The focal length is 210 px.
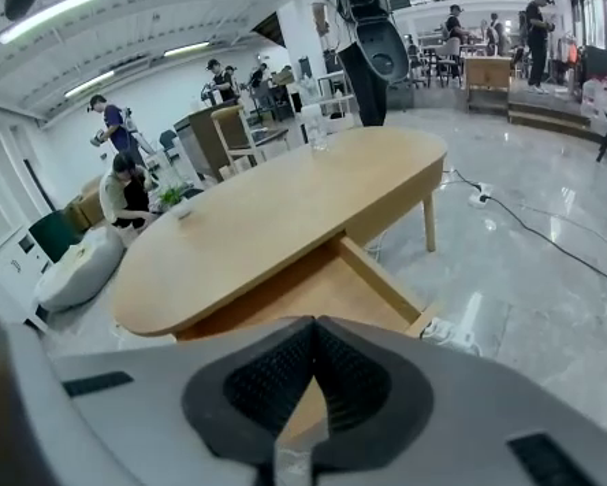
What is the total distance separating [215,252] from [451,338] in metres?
0.639

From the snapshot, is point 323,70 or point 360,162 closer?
point 360,162

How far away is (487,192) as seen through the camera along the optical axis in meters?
0.828

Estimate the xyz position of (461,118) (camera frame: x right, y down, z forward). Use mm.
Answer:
(1954, -1503, 1853)

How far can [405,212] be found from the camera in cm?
48.8

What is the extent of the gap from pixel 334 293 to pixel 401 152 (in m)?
0.406

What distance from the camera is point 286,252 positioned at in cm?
32.4

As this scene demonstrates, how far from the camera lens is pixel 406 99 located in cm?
264.0

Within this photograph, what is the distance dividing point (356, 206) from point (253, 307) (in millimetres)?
268

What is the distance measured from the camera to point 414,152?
463 millimetres

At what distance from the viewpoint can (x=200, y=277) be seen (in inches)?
13.28

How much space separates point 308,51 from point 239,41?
1861 millimetres

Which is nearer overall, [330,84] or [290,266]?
[290,266]

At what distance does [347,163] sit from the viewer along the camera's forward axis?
0.516 m

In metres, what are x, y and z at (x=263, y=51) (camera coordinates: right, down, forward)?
(-1.099, -4.634, 3.797)

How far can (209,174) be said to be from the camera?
1.921 meters

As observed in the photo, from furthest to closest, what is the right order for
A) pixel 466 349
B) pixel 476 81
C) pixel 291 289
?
pixel 476 81, pixel 466 349, pixel 291 289

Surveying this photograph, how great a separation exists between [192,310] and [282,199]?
288 mm

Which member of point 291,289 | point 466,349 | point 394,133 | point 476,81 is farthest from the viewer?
point 476,81

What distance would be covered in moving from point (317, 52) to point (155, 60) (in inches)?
140.85

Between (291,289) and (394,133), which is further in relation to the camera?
(394,133)

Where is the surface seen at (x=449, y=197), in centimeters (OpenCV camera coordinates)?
(78.2, -22.7, 93.9)

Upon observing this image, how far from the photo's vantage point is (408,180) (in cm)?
38.3
